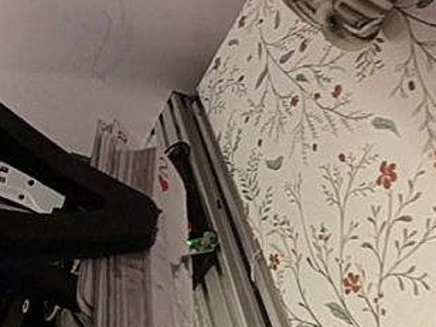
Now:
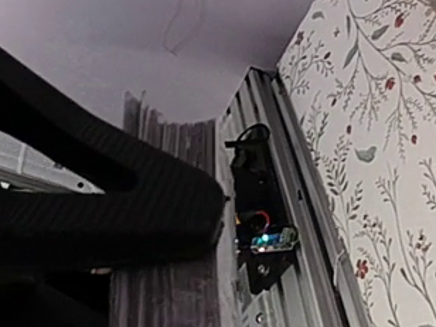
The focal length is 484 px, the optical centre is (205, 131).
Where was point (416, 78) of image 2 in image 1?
[317, 95]
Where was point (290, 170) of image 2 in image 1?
[210, 182]
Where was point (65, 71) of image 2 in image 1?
[1, 95]
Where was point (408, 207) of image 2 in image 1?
[311, 205]
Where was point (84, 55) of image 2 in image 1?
[19, 80]
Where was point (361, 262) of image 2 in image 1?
[273, 256]
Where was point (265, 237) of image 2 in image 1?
[188, 241]
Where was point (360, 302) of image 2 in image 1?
[274, 290]
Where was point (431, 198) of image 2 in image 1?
[329, 196]
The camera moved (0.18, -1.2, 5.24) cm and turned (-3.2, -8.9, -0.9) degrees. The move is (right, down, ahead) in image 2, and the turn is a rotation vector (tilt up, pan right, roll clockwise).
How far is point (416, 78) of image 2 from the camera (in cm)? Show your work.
Same point in image 1: (317, 95)
Lens distortion: too large to triangulate
Depth ≈ 33.4 cm
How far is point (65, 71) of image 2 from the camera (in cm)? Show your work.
Same point in image 1: (1, 95)
Lens distortion: too large to triangulate
Depth ≈ 65.0 cm
